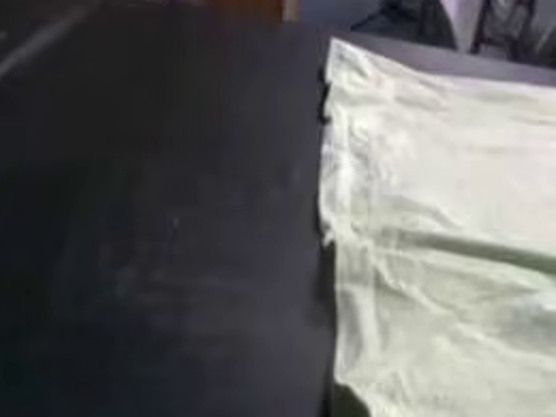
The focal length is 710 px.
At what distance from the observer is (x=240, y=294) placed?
312 millimetres

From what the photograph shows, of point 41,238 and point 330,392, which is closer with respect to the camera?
point 330,392

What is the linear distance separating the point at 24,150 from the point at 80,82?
10.5 cm

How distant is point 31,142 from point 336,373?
23.4 centimetres

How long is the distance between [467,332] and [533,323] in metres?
0.04

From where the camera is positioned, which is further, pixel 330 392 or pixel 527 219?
pixel 527 219

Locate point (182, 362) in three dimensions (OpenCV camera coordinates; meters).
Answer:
(-0.035, 0.059, 0.270)

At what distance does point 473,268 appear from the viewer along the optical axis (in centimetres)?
34.8

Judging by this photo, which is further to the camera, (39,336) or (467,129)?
(467,129)

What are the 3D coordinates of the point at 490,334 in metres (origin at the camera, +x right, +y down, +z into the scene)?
(0.095, 0.056, 0.301)

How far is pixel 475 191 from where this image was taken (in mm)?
424

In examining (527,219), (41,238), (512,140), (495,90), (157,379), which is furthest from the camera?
(495,90)

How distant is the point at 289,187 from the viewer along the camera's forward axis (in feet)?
1.33

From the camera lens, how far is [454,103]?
54.9 cm

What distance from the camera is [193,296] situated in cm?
30.7

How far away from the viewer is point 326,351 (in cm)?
28.4

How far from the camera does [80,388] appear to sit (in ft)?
0.83

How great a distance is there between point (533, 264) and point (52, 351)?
0.762 feet

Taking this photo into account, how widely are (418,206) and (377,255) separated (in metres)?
0.07

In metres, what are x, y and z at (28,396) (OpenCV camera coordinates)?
(-0.085, 0.065, 0.248)

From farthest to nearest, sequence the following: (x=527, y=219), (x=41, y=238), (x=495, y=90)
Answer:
(x=495, y=90) > (x=527, y=219) > (x=41, y=238)

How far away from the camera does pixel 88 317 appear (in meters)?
0.29

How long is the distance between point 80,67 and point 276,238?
236 mm
